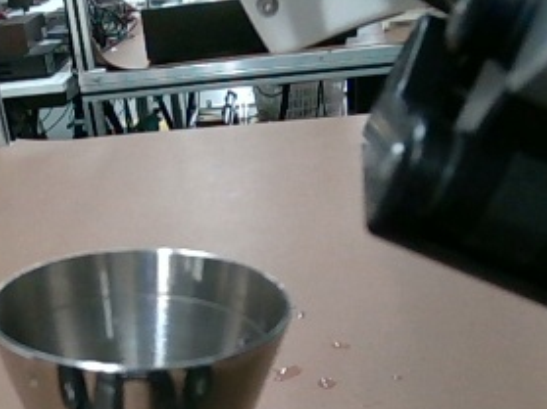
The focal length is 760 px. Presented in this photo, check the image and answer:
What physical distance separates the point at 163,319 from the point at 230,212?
717mm

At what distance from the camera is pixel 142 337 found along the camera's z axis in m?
0.138

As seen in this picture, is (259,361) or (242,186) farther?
(242,186)

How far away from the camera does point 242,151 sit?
1064mm

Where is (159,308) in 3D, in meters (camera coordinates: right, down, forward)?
(-0.021, 0.019, 0.139)

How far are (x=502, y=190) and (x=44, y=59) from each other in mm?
1824

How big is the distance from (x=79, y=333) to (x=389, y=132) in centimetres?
7.2

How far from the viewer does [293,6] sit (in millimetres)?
229

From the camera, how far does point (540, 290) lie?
14.6 cm

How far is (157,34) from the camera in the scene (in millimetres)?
1764

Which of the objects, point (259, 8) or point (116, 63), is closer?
point (259, 8)

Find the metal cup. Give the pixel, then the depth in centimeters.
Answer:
(136,396), 10.0 centimeters

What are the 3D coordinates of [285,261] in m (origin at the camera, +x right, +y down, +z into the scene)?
(0.010, 0.055, 0.720)

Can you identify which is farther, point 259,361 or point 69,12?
point 69,12

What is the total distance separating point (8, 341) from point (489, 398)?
0.445 meters

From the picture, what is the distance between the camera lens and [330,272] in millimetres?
691

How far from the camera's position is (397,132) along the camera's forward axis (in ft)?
0.494

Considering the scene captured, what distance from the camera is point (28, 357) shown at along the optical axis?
0.332ft
